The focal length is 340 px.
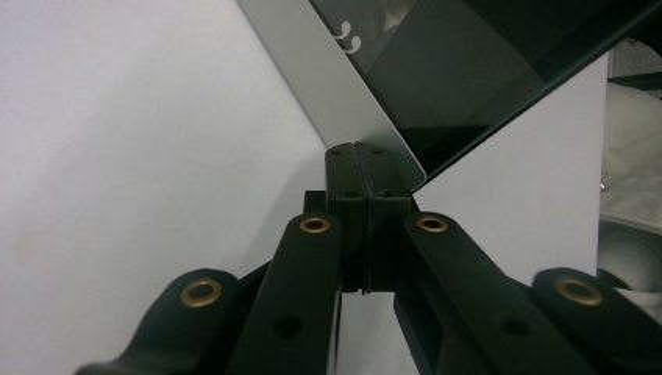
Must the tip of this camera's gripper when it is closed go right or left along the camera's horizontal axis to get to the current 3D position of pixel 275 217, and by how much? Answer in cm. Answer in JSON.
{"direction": "left", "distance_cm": 2.2}

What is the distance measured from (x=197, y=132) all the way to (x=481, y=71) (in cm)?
8.4

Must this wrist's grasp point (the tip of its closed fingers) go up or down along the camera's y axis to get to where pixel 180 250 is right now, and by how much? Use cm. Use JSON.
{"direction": "down", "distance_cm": 2.2}

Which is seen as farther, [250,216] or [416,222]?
[250,216]

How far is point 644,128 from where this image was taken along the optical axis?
0.725ft

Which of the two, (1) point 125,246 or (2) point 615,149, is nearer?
(1) point 125,246

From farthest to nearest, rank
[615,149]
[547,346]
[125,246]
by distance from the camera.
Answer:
1. [615,149]
2. [125,246]
3. [547,346]

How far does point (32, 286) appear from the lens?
0.276 ft

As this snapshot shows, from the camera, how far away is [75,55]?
11.0 centimetres

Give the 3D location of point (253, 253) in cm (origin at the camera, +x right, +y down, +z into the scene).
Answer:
(-2.3, 1.9, 9.8)

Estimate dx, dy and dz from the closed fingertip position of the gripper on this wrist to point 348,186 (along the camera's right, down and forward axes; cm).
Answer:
(-0.1, 0.4, -3.0)

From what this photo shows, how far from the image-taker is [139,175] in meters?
0.100

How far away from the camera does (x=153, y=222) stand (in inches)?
3.76

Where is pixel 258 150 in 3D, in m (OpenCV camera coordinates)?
(-0.024, -0.012, 0.111)

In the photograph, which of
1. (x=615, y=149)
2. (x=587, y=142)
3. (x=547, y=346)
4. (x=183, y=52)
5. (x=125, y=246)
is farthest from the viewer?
(x=615, y=149)

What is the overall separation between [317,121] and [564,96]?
119 millimetres

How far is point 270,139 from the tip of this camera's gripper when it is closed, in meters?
0.028

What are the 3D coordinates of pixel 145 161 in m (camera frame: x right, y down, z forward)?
(-0.056, -0.008, 0.102)

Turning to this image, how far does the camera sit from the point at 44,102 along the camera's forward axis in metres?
0.102

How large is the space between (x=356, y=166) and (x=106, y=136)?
0.077 m

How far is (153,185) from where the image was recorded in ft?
0.327

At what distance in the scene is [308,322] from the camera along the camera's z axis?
4.8 centimetres

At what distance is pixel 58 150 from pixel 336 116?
0.081 meters

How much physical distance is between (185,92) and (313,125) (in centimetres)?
4.4

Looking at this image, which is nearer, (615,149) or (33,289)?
(33,289)

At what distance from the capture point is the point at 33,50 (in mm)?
107

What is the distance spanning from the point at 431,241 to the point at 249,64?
9.4 cm
